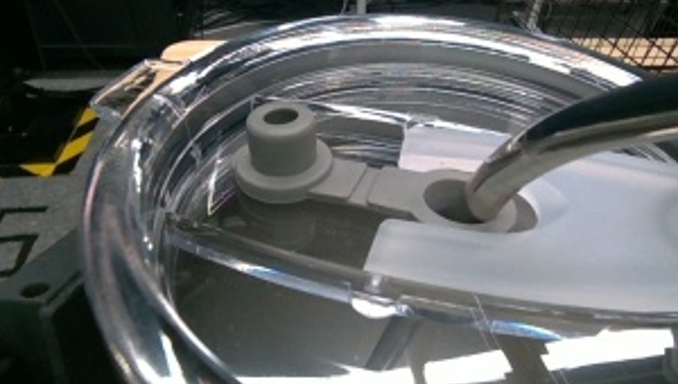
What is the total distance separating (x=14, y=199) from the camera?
128.0 centimetres

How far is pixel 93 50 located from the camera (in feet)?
5.451

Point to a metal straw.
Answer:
[622,116]

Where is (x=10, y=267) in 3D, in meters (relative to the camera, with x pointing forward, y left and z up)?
(1.119, 0.711, -0.164)

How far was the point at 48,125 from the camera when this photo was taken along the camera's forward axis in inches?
59.45

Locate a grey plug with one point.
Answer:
(283, 145)

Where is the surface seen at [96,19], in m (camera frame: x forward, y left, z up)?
(1.603, 0.771, 0.553)

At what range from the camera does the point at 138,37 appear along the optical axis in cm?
165.5

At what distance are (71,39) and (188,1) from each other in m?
0.458

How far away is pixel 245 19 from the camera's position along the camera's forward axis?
2072 millimetres

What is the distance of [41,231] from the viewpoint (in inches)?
47.51

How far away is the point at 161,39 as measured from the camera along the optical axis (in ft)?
5.472

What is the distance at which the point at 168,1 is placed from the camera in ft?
5.230
